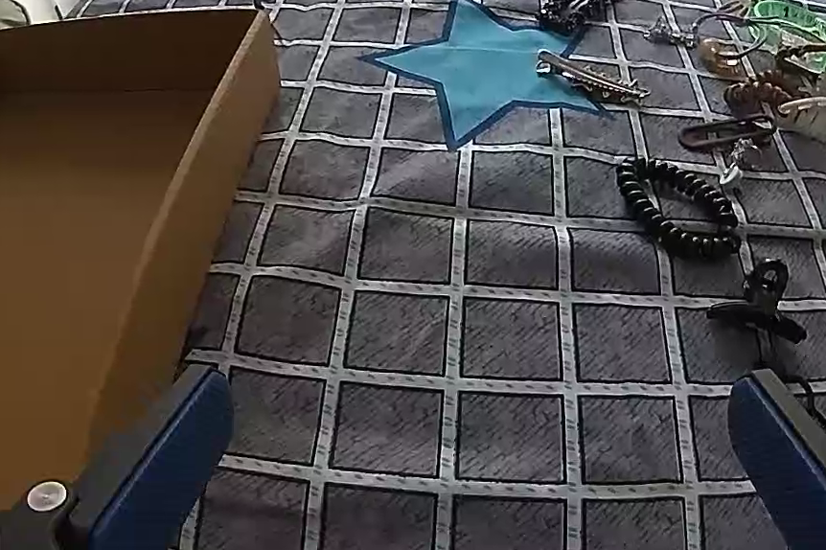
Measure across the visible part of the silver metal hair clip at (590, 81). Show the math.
Real size: about 6.1 cm
Edges: (536, 61), (640, 101)
Size in pixels = sqrt((640 - 536)^2 + (101 - 61)^2) = 111 px
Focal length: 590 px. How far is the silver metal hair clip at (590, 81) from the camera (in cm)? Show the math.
Depth = focal length * real size / size in pixels = 590 * 6.1 / 111 = 32.4 cm
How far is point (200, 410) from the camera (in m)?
0.093
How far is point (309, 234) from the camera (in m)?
0.244
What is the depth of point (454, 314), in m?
0.225
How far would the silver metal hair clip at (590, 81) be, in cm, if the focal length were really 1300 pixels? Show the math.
Depth = focal length * real size / size in pixels = 1300 * 6.1 / 111 = 71.4 cm
